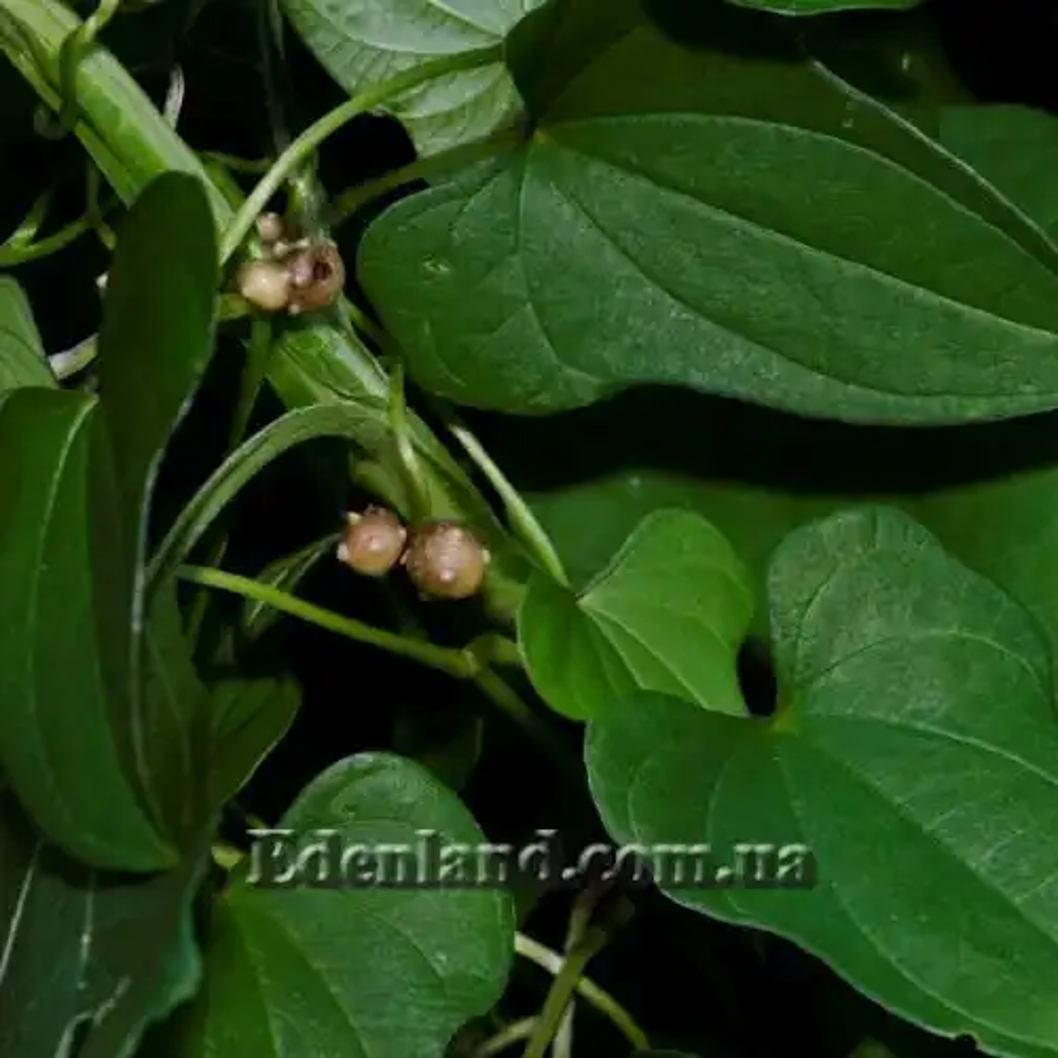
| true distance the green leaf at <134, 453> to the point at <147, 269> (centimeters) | 1.5 |
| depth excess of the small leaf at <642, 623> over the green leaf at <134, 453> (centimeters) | 6.2 |
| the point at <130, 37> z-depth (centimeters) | 32.9 |
